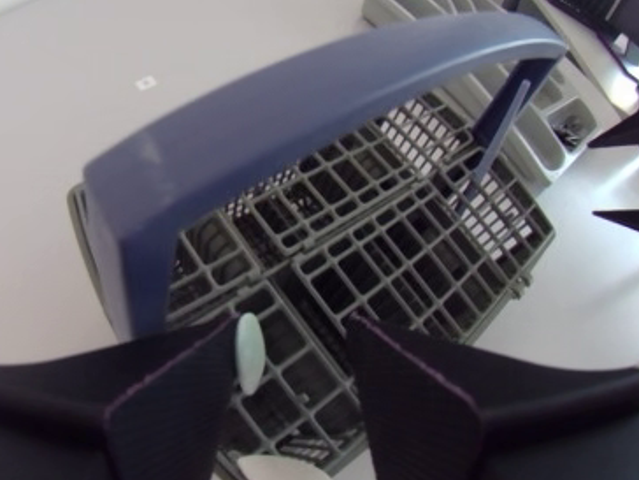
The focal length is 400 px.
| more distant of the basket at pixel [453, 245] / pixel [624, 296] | pixel [624, 296] |
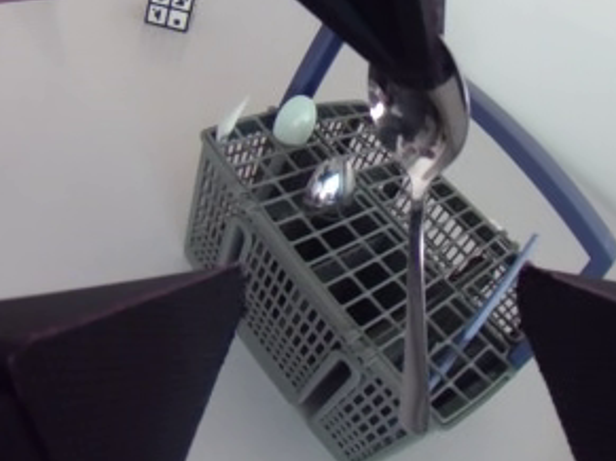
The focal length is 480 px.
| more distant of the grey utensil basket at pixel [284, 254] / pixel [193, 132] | pixel [193, 132] |
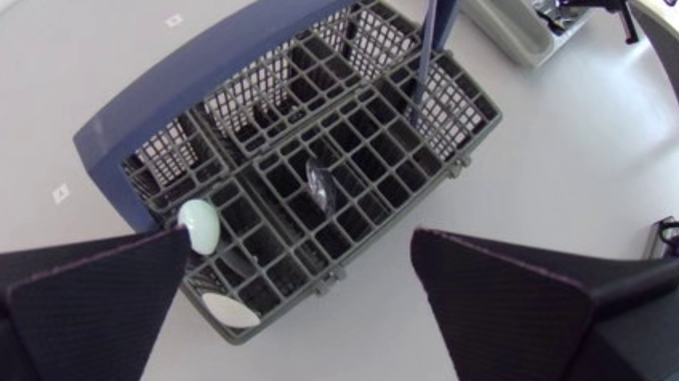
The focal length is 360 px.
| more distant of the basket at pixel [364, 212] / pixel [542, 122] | pixel [542, 122] |
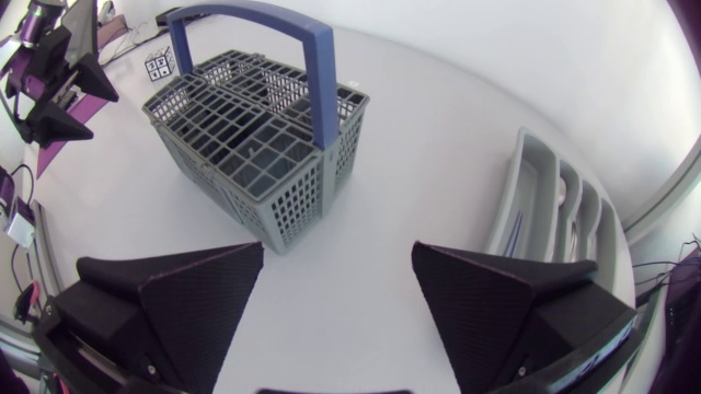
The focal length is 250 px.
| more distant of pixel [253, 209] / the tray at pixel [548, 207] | the tray at pixel [548, 207] |
